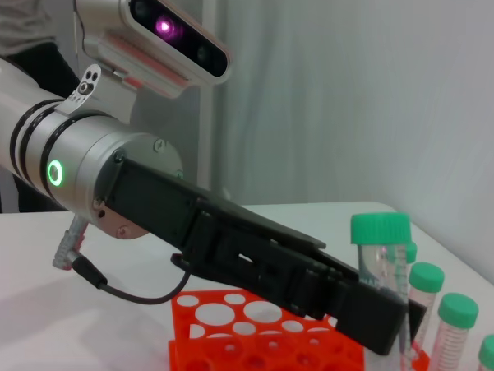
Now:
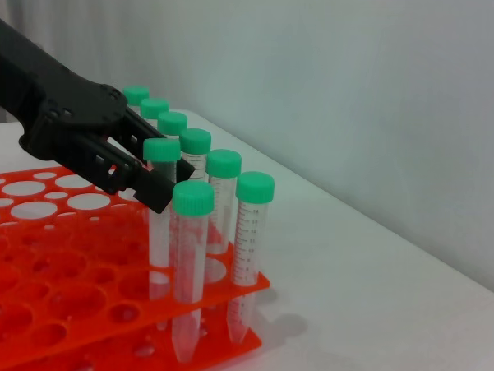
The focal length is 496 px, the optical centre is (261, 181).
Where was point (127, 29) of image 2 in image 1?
[331, 115]
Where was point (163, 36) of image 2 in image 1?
[370, 129]
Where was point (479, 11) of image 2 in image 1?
out of view
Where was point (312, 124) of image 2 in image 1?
out of view
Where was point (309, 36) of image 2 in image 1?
out of view
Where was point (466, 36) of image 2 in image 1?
out of view
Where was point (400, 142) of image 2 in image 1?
out of view
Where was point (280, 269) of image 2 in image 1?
out of view
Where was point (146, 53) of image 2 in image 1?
[348, 141]
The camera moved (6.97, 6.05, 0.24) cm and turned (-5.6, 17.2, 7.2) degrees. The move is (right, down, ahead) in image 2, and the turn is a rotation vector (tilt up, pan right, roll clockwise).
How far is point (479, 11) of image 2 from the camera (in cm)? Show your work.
Same point in image 1: out of view, so can't triangulate
Depth by eye ~ 37.5 cm
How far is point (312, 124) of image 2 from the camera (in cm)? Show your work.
Same point in image 1: out of view, so can't triangulate
Depth by eye ~ 54.3 cm
